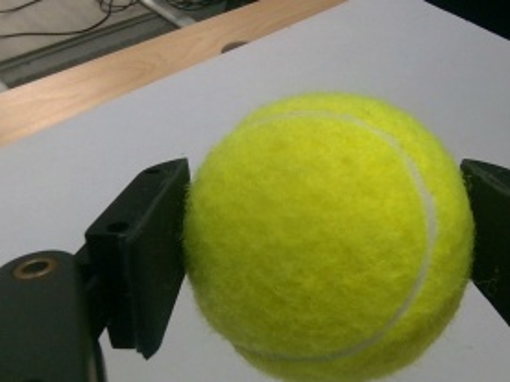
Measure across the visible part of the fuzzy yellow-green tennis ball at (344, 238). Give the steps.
Real size: about 6.6 cm
Opposite edges: (185, 238), (473, 238)
Apparent size = 473 - 185 = 288 px
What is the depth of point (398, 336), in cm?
8.3
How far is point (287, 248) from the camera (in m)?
0.080
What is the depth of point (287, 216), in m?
0.080
